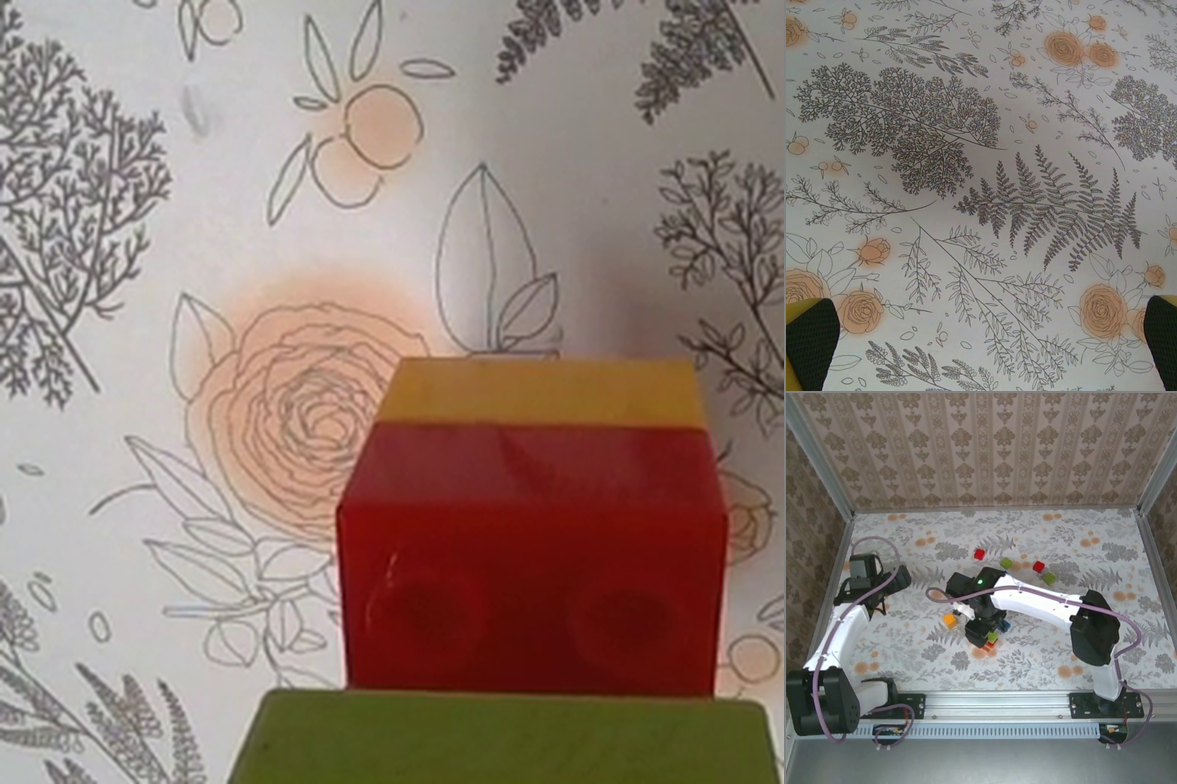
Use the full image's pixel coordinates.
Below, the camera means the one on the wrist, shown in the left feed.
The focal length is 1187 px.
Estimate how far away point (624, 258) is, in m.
0.16
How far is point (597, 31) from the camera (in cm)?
14.9
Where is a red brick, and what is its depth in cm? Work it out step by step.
Position in the image: (530, 564)
Opposite edges: (340, 554), (721, 563)
Size in the image = √((721 - 340)² + (563 - 554)²) = 381 px
Physical size ≈ 3.1 cm
Depth = focal length × physical size / size in the image = 1187 × 3.1 / 381 = 9.7 cm
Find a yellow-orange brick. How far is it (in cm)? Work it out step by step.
Position in the image: (541, 392)
Opposite edges: (389, 387), (701, 396)
Size in the image = √((701 - 389)² + (396 - 387)²) = 312 px
Physical size ≈ 3.2 cm
Depth = focal length × physical size / size in the image = 1187 × 3.2 / 312 = 12.2 cm
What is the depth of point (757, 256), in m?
0.16
